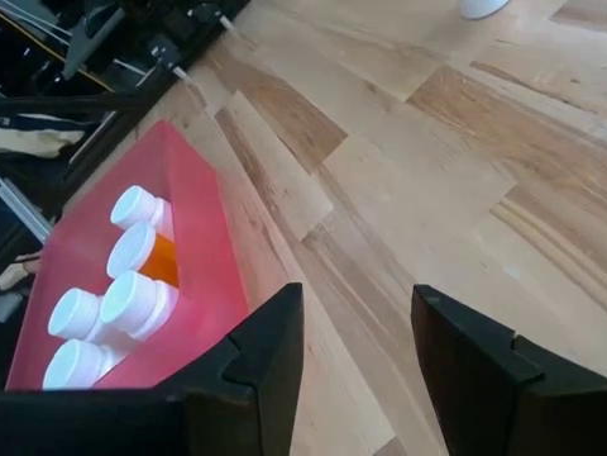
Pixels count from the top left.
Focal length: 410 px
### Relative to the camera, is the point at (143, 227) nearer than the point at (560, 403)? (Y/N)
N

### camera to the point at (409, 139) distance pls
0.277 m

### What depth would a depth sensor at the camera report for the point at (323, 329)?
0.244 m

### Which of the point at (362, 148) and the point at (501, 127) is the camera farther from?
The point at (362, 148)

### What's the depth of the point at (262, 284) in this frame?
0.298 m

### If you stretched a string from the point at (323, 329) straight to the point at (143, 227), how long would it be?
0.155 m

